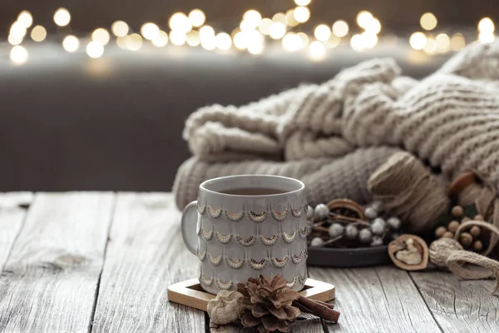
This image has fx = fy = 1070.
The estimate for the length of the wooden coaster @ (201, 296) is 13.7 cm.
The physical width of the mug handle @ (190, 226) comes out to 1.2 cm.
By my estimate, the mug handle @ (190, 226) is 93.1 cm from the camera.
A gripper closing on the cinnamon stick @ (317, 309) needs an opening of about 1.1 cm.
For the white ceramic mug @ (247, 231), the width is 9.9 cm.
Checking the dark round tray @ (348, 256) against the white ceramic mug @ (247, 231), the one with less depth is the white ceramic mug.
